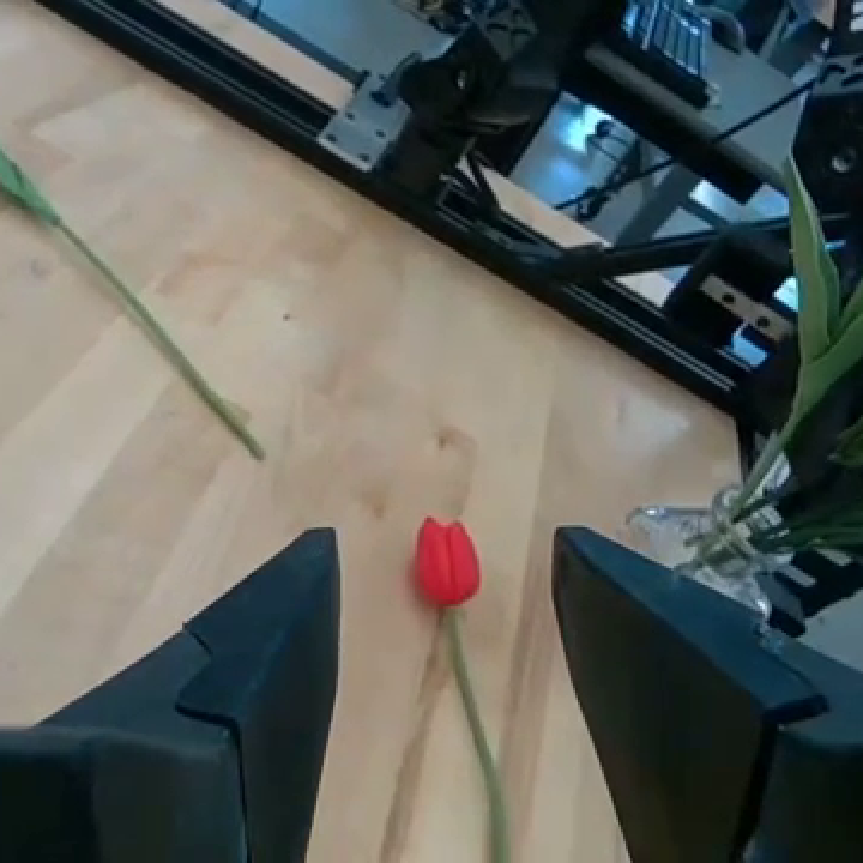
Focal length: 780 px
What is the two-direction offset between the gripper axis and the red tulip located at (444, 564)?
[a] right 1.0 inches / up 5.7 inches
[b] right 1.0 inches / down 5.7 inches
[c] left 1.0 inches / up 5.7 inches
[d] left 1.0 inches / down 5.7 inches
b
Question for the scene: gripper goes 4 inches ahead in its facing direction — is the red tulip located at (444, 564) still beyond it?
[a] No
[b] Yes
b
